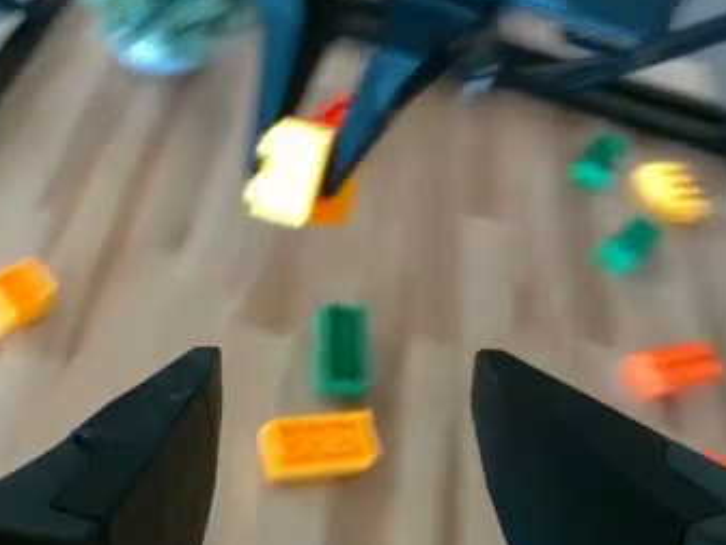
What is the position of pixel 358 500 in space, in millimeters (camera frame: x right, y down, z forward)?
(-4, 145, 448)

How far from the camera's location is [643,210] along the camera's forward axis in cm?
72.5

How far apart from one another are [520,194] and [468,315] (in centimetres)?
16.9

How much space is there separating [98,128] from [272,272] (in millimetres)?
198

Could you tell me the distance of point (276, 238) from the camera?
55.7 centimetres

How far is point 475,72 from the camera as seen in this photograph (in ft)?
2.509

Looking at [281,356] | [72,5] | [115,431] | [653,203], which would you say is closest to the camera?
[115,431]

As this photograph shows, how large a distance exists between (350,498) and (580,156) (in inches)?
17.35

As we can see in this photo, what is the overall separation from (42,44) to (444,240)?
0.405 metres

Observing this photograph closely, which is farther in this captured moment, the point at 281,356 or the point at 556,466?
the point at 281,356

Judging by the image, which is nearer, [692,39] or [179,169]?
[179,169]

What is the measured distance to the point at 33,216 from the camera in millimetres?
496

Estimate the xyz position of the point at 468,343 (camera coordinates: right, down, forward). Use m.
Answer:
(0.080, 0.055, 0.551)

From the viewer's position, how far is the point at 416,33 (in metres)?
0.246

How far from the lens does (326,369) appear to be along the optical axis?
0.476 meters

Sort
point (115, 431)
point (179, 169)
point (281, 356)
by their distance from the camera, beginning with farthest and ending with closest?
point (179, 169)
point (281, 356)
point (115, 431)

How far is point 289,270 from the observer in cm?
54.1

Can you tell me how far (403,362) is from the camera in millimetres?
523

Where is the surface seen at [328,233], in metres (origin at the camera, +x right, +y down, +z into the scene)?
(-0.030, -0.032, 0.576)

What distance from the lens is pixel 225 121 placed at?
0.619 metres

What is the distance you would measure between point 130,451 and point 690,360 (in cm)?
58.8

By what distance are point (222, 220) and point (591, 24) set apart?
36.4 centimetres

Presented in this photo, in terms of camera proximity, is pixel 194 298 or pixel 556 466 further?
pixel 194 298
